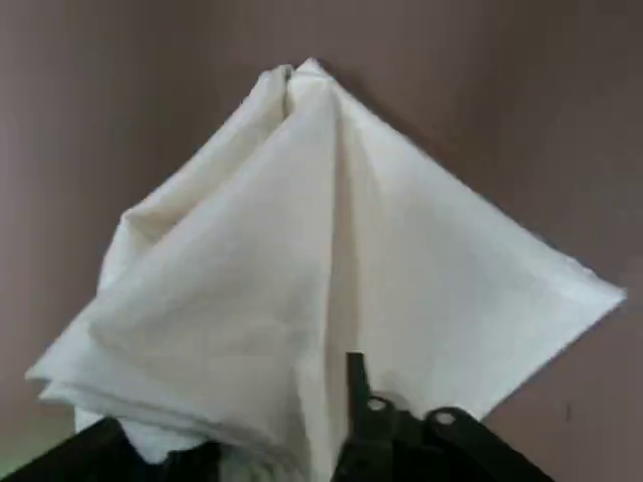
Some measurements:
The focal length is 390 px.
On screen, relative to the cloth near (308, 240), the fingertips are lower.
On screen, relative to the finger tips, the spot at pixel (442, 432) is lower.
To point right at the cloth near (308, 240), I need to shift 2 mm right and 51 mm up.
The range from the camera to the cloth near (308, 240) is 171 mm.
